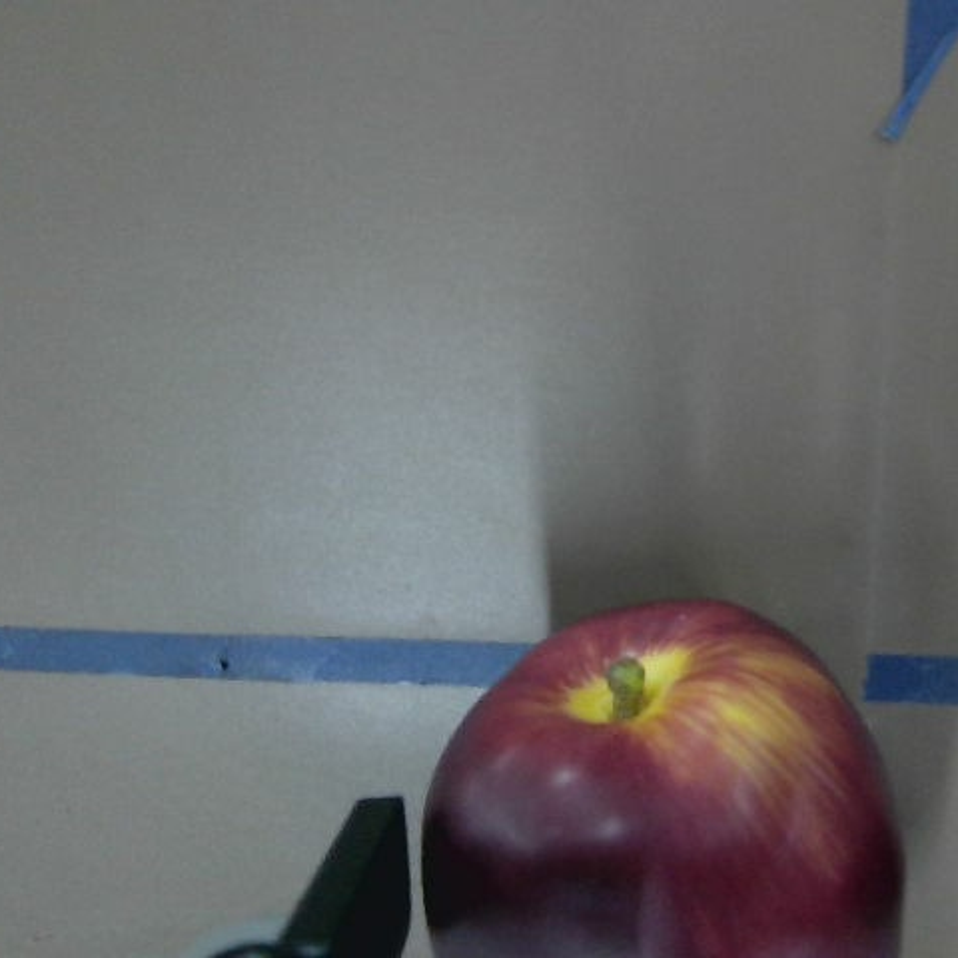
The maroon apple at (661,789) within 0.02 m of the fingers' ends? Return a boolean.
false

